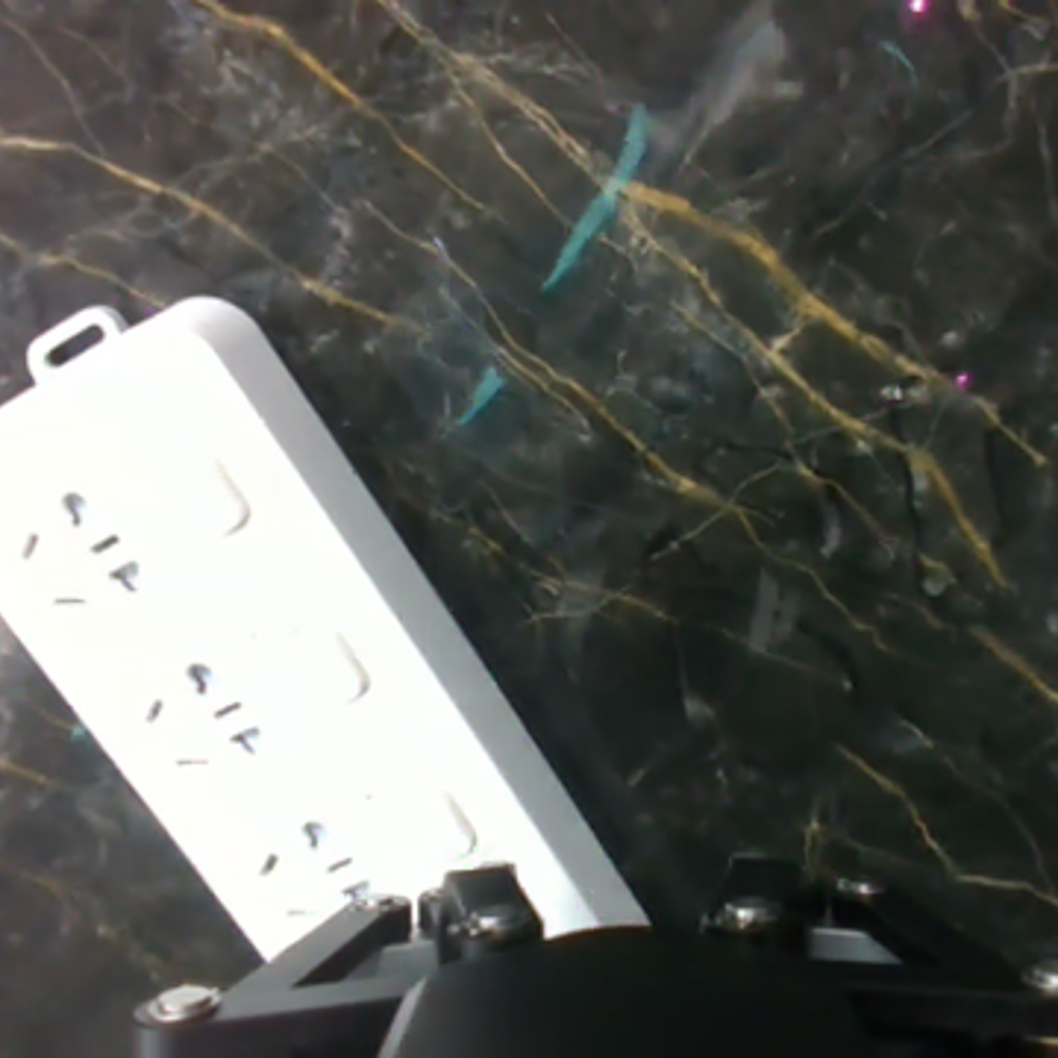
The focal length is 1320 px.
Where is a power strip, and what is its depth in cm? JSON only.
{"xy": [157, 515], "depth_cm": 26.0}
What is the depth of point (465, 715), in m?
0.275
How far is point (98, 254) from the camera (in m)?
0.274
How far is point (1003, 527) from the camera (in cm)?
27.5
